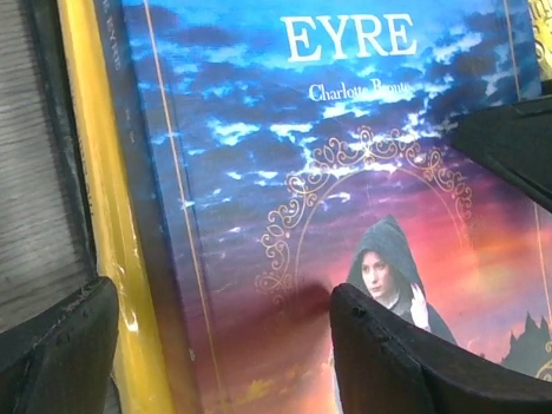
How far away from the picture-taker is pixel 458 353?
0.309 ft

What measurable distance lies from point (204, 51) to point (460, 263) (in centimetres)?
11.1

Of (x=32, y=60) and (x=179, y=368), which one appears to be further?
(x=32, y=60)

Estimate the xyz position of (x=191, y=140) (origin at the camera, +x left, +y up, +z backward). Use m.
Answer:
(0.022, 0.017, -0.134)

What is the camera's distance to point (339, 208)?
0.156 m

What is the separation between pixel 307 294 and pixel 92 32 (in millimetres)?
99

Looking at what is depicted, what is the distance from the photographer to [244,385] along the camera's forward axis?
137 mm

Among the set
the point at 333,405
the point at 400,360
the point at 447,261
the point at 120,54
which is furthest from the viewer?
the point at 447,261

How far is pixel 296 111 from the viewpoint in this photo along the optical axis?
15.1 centimetres

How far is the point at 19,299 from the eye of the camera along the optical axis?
6.29 inches

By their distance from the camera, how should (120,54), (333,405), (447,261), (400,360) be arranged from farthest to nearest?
(447,261) → (333,405) → (120,54) → (400,360)

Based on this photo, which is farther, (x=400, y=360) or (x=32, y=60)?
(x=32, y=60)

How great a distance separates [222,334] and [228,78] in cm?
7.0

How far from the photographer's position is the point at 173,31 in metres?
0.133

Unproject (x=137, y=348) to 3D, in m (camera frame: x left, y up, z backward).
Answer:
(0.041, -0.042, -0.146)

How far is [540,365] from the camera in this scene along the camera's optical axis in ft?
0.637

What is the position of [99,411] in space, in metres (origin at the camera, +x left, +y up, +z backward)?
(0.043, -0.050, -0.119)

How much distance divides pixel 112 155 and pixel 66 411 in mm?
76

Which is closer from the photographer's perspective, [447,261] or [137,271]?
[137,271]

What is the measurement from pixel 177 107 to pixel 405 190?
0.079 meters

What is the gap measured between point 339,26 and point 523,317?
123 millimetres

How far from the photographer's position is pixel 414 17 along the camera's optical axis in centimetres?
17.4

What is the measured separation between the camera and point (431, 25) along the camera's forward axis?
0.581 feet
